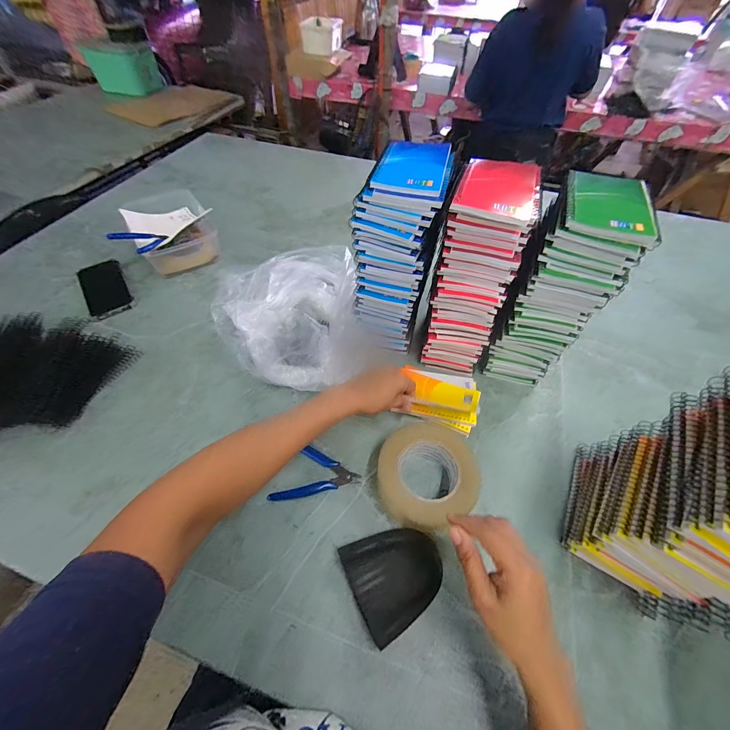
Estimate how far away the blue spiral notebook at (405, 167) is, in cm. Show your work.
Endpoints: (369, 176), (450, 176)
Actual size ~ 9.9 cm
Apparent size = 450 - 369 = 81 px
Focal length ~ 320 px
Distance from the camera = focal length * actual size / apparent size = 320 * 9.9 / 81 = 39.1 cm
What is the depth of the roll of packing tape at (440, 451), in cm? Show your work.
Endpoints: (428, 421), (428, 532)
Actual size ~ 14.6 cm
Apparent size = 532 - 421 = 111 px
Distance from the camera = focal length * actual size / apparent size = 320 * 14.6 / 111 = 42.1 cm
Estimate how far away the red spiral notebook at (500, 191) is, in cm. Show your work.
Endpoints: (453, 194), (538, 217)
Actual size ~ 10.0 cm
Apparent size = sqrt((538 - 453)**2 + (217 - 194)**2) = 88 px
Distance from the camera = focal length * actual size / apparent size = 320 * 10.0 / 88 = 36.4 cm
